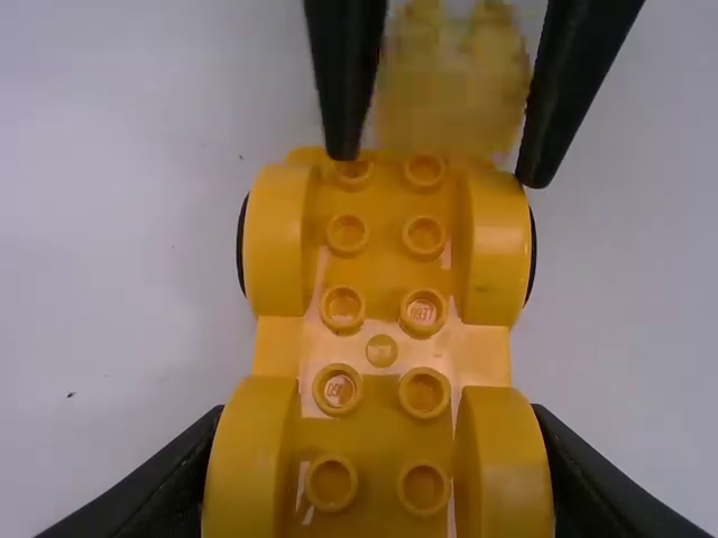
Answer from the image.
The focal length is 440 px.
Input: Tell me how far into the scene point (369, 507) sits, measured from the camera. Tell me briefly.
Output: Estimated at 7.8 cm.
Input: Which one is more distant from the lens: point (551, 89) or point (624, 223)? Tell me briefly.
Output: The more distant is point (624, 223).
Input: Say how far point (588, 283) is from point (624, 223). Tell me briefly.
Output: My estimate is 2.1 cm.
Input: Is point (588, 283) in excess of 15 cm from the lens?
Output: No
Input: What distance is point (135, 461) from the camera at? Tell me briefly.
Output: Depth: 10.1 cm.
